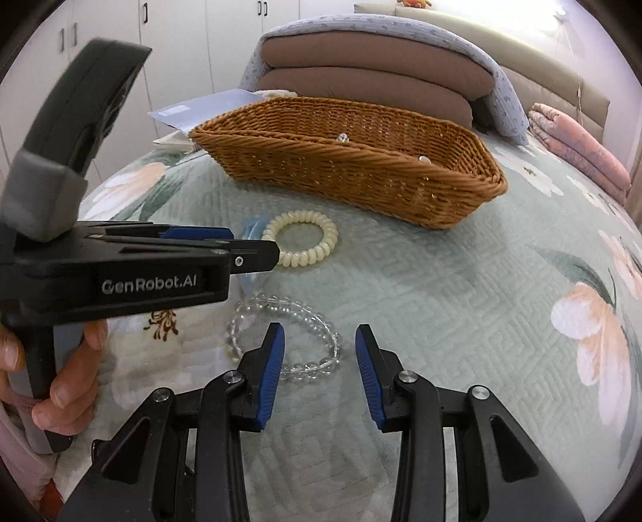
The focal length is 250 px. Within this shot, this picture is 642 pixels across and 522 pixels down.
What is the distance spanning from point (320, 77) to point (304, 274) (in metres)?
0.612

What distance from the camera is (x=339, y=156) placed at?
15.3cm

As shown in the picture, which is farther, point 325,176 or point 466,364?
point 325,176

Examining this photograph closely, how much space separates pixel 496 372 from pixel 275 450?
5.10 inches

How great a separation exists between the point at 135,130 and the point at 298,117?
102.1 cm

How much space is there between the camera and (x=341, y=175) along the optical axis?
0.182 metres

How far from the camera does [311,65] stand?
504mm

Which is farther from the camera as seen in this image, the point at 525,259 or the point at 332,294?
the point at 525,259

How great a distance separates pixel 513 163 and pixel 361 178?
441mm

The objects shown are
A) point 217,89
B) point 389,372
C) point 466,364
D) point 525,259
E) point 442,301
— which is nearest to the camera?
point 389,372

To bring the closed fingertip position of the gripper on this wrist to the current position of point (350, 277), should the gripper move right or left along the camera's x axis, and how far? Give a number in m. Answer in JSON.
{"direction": "right", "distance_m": 0.019}

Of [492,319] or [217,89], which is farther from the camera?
[217,89]

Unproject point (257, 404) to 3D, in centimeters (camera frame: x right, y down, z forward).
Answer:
(-1.9, 4.2, 6.5)

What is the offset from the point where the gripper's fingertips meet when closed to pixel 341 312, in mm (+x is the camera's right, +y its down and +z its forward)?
(12, -11, 12)

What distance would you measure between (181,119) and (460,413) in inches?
19.96

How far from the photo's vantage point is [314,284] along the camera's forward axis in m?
0.155

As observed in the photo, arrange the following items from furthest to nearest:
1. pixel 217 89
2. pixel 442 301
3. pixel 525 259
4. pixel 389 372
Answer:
pixel 217 89, pixel 525 259, pixel 442 301, pixel 389 372

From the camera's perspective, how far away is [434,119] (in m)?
0.245

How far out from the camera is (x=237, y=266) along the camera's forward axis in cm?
12.5

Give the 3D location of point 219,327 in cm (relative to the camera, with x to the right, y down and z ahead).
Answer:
(-5.9, 3.5, 13.4)

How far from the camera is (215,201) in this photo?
0.222 metres

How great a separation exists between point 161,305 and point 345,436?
96mm

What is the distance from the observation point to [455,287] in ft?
0.500

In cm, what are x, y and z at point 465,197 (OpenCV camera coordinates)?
(9.8, -4.8, 14.1)

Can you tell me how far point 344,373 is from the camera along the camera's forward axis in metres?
0.117

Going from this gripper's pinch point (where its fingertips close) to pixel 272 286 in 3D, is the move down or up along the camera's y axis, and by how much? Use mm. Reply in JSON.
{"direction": "up", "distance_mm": 25}

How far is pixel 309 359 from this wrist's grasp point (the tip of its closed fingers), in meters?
0.015
